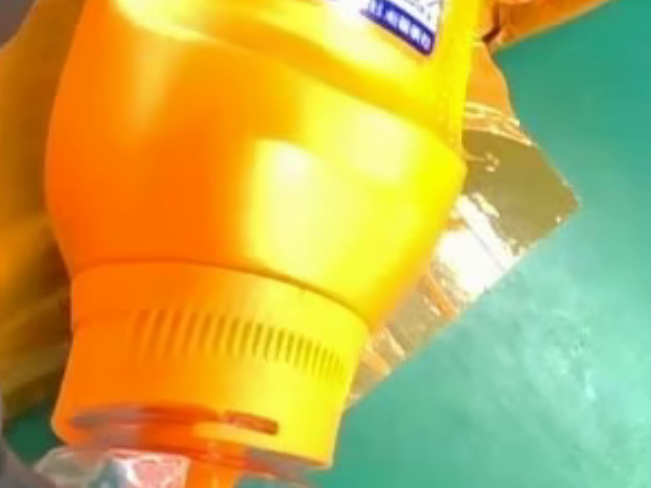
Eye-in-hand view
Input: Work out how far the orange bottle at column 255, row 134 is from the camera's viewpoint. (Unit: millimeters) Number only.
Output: 148
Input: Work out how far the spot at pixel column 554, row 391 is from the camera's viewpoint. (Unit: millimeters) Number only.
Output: 223
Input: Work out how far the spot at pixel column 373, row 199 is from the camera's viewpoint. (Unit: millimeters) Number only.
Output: 154
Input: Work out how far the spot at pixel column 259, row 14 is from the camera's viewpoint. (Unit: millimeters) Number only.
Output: 156
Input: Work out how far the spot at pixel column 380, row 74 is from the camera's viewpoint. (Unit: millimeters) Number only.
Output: 164
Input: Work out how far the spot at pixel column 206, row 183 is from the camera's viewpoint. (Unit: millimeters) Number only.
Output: 147
